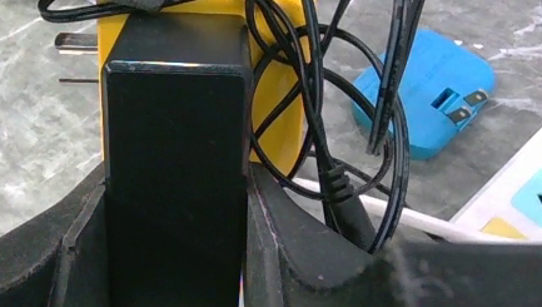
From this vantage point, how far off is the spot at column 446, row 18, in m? 0.334 m
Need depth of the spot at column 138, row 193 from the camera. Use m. 0.112 m
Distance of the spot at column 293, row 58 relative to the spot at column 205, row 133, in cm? 4.5 cm
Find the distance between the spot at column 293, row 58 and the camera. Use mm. 143 mm
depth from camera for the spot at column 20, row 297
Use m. 0.064 m
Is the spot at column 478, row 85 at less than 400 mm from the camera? yes
